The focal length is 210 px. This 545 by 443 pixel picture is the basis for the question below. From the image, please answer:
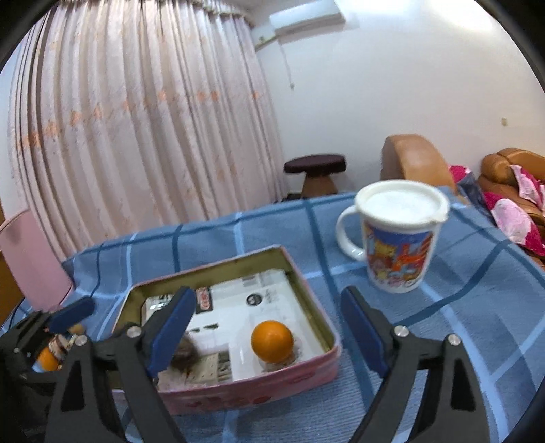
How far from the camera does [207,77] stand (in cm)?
135.7

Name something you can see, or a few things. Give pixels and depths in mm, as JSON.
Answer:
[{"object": "tin tray", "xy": [308, 296], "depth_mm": 172}, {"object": "orange", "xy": [271, 341], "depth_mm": 148}]

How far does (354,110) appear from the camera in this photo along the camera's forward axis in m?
1.835

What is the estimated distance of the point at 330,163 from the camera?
177.2 cm

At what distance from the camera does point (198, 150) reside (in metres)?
1.398

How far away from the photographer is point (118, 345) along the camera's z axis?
5.7 centimetres

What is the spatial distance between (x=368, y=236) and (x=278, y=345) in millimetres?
129

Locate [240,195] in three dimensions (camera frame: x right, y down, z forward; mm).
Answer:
(-240, -354, 1919)

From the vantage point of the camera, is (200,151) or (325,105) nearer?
(200,151)

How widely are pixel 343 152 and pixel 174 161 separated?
5.966 feet

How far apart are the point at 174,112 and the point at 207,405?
5.190 ft

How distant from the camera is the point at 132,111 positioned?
939 mm

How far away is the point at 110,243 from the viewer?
0.343 metres

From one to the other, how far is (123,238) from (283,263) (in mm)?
320

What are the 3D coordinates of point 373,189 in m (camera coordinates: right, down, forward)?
(0.118, -0.048, 0.204)

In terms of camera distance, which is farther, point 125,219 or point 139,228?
point 139,228

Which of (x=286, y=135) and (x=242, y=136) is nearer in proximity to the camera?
(x=242, y=136)

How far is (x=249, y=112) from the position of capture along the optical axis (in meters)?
1.889
